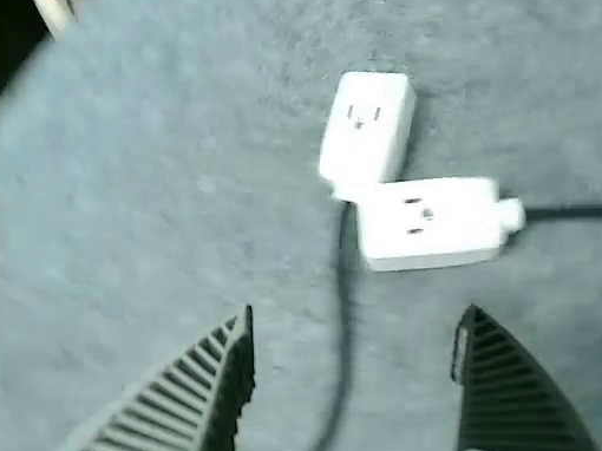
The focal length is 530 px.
- Point (x=348, y=329) is less than 0.4m from camera, true? Yes or no?
- yes
- Depth reading at point (x=211, y=113)?
- 0.288m.
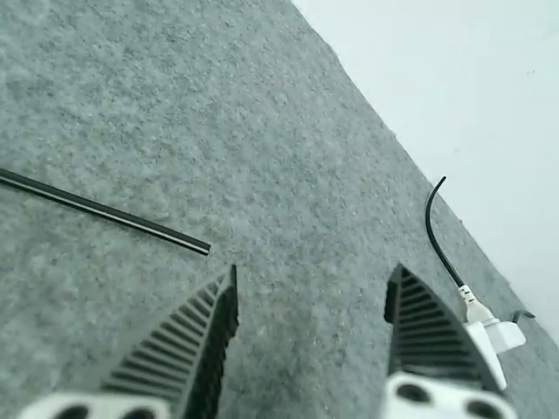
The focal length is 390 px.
- Point (x=334, y=357) is less than 0.53m from camera, true? Yes or no?
- yes
- Depth reading at point (x=106, y=147)?
- 0.187m.
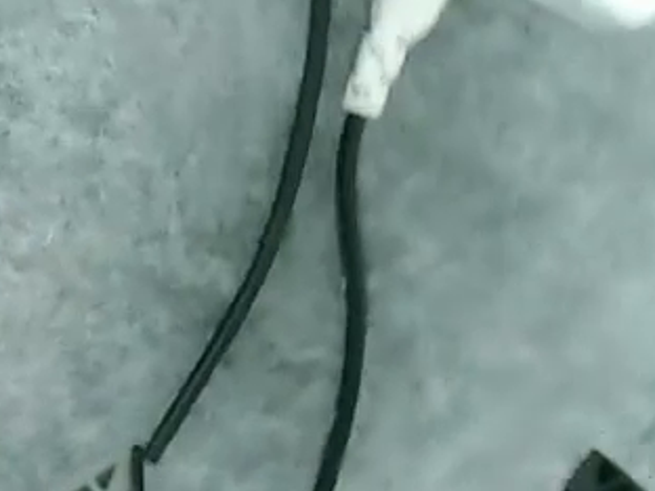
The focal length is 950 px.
- Point (x=294, y=443) is less than 0.1m from camera, true? Yes or no?
- no
- Depth reading at point (x=32, y=24)?
- 0.179m.
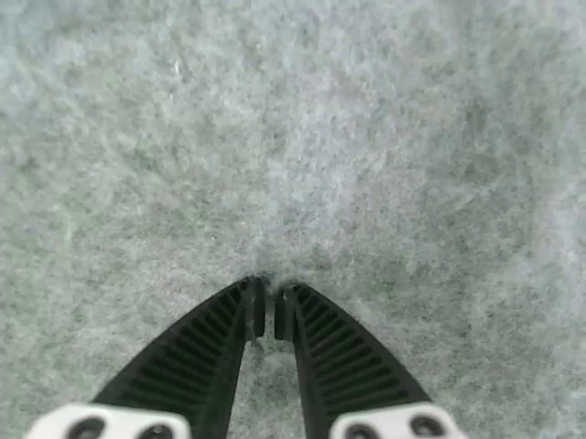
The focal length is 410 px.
- Point (x=496, y=124) is less than 0.051m from camera, true? Yes or no?
- no
- Depth reading at point (x=524, y=419)?
- 0.148m.
